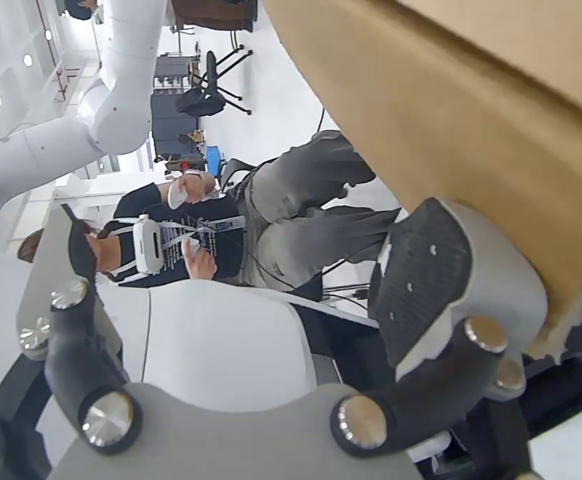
Which is farther from the spot the photo was taken from, the spot at (494, 451) or the spot at (121, 132)?
(a) the spot at (121, 132) (b) the spot at (494, 451)

(a)

Say which is more distant from the camera: the spot at (173, 119) or the spot at (36, 320).
(a) the spot at (173, 119) (b) the spot at (36, 320)

(a)

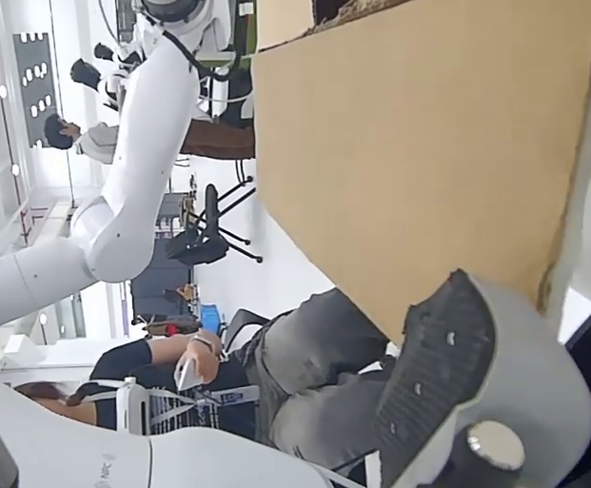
Which is farther from the spot the photo was taken from, the spot at (490, 1) or the spot at (218, 235)?
(a) the spot at (218, 235) (b) the spot at (490, 1)

(a)

Say which is more distant from the camera: the spot at (177, 97) or the spot at (358, 151).
(a) the spot at (358, 151) (b) the spot at (177, 97)

(b)

